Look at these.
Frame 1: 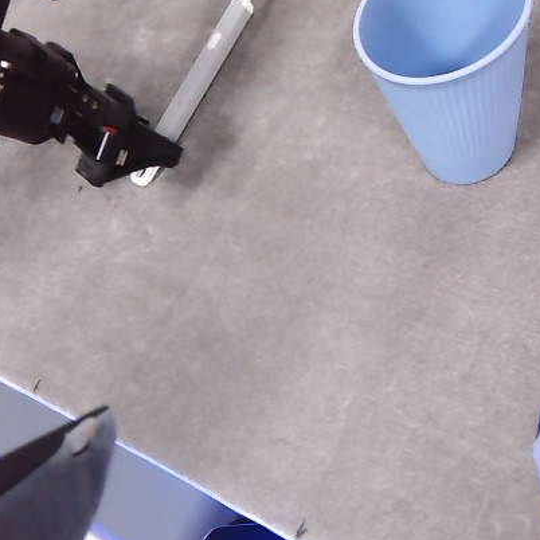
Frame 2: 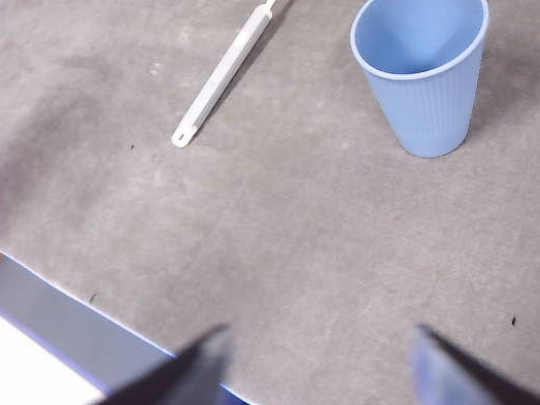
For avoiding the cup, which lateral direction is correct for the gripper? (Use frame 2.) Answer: left
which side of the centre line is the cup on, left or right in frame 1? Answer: right
